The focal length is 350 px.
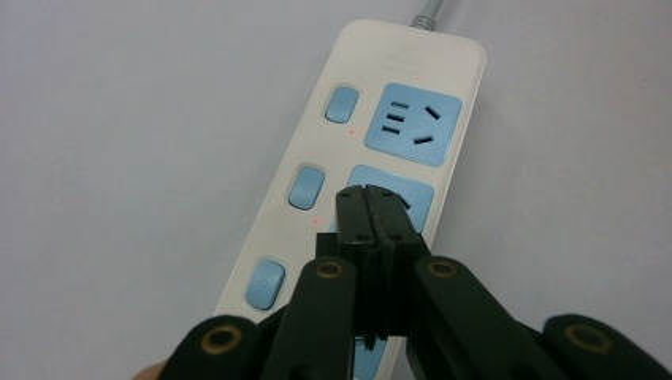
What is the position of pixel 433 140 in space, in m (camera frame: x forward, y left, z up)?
(0.144, -0.041, 0.021)

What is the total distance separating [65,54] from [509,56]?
0.286 m

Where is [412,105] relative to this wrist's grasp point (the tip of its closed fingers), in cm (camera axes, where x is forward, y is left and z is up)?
(3.7, -2.4, 4.5)

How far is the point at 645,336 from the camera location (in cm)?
13.8

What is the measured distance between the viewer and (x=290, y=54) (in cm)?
20.8

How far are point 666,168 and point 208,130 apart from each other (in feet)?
0.760

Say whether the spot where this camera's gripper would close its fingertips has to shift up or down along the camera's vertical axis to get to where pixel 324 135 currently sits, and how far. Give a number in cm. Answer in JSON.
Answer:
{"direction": "up", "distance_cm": 3.2}

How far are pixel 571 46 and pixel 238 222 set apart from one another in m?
0.202

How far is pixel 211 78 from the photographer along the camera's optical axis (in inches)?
8.30

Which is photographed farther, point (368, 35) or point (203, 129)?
point (203, 129)

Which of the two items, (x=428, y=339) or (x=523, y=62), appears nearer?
(x=428, y=339)

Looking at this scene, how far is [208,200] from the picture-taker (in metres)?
0.184

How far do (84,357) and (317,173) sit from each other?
0.145 metres

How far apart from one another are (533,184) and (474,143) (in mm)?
34

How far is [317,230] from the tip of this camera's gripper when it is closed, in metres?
0.032

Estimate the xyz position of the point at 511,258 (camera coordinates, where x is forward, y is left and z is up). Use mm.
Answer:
(154, -78, -31)

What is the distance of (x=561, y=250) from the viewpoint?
15.2cm

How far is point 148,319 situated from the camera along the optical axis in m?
0.167

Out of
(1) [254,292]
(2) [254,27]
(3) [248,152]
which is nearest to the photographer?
(1) [254,292]

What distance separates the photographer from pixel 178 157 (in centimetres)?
19.5

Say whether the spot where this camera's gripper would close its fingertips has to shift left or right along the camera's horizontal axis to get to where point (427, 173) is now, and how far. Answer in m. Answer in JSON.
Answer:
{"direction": "right", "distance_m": 0.027}

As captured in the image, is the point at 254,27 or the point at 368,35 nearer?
the point at 368,35

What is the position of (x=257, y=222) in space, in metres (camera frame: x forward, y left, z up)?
(0.145, 0.033, -0.013)

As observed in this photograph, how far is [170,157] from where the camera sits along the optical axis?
0.196 m

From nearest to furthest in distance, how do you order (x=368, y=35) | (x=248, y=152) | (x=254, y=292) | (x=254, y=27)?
(x=254, y=292)
(x=368, y=35)
(x=248, y=152)
(x=254, y=27)

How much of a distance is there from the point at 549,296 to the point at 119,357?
0.651 feet

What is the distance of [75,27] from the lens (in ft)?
0.797
